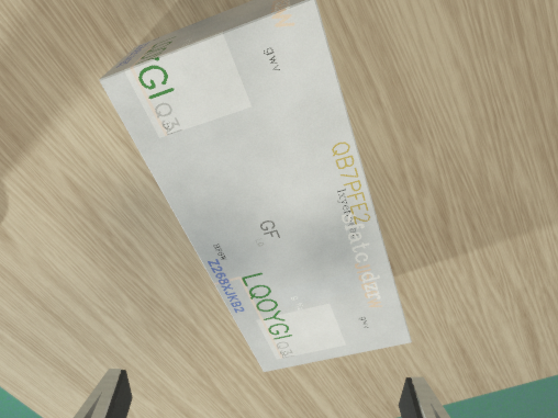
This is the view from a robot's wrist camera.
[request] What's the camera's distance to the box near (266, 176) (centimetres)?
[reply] That's 26.5 centimetres.
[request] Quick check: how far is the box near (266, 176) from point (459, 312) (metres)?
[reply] Roughly 0.263 metres.
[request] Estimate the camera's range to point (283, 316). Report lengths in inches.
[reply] Somewhere near 13.0 inches.
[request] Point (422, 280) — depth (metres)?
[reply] About 0.405 metres.
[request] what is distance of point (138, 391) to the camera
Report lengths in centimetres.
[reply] Roughly 50.1 centimetres from the viewpoint.
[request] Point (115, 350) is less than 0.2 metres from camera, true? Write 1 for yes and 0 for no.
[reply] 0
